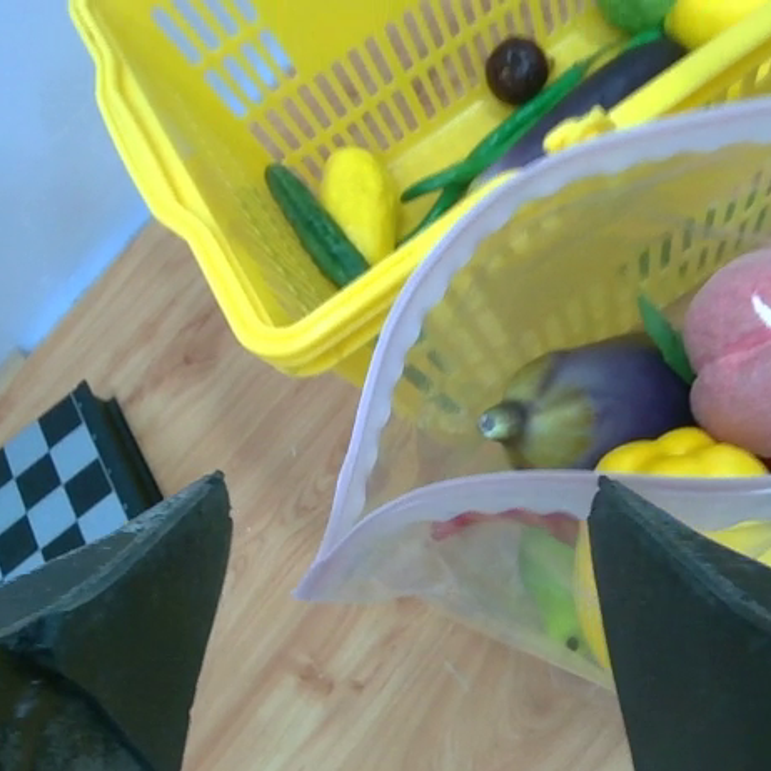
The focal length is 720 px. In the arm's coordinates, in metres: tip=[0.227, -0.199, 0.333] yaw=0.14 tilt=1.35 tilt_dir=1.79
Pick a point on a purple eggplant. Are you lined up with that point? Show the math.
Purple eggplant: pixel (598, 396)
Where the gripper would land if it went straight down: (594, 659)
Gap right in the image ≈ 0.033 m
Gap up in the image ≈ 0.063 m
Image right, in the arm's axes = (cos(yaw), sin(yaw)) = (cos(0.14), sin(0.14)) = (0.990, 0.140)
Image up, in the arm's axes = (-sin(yaw), cos(yaw)) = (-0.140, 0.990)
Move = gap right × image right + gap up × image up = 0.033 × (0.990, 0.140) + 0.063 × (-0.140, 0.990) = (0.024, 0.067) m
New position = tip + move = (0.227, -0.199) + (0.024, 0.067) = (0.251, -0.132) m
Distance to move = √(0.024² + 0.067²) = 0.071 m
Lined up (within 0.02 m)? 0.071 ≥ 0.02, so no
